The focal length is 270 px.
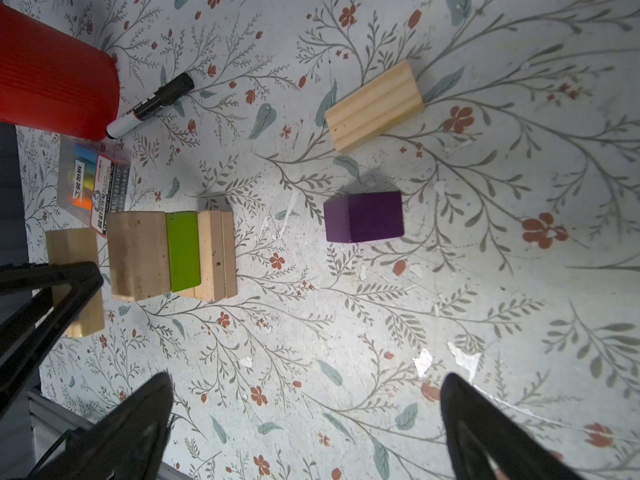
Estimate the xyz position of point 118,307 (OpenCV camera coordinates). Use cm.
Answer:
(-27.2, 8.5, 35.2)

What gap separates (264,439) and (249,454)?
0.029m

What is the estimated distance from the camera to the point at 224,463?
282 millimetres

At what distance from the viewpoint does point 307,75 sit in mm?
209

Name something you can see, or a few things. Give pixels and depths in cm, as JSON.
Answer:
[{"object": "purple block", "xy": [365, 216], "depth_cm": 17.6}, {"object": "loose grooved brick", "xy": [375, 106], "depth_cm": 17.5}]

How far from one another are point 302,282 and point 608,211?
0.186 metres

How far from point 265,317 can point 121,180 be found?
0.801ft

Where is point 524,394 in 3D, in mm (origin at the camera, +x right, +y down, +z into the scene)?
(119, 84, 166)

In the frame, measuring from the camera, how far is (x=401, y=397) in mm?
197

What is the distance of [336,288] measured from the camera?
0.697 ft

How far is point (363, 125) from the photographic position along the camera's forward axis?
17.9cm

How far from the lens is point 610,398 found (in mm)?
150

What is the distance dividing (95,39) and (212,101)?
0.779 feet

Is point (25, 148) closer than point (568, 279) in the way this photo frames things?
No

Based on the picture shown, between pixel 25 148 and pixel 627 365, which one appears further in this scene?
pixel 25 148

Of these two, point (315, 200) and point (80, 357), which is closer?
point (315, 200)

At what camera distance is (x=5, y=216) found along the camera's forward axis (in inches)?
19.69

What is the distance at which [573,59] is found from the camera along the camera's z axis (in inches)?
5.69
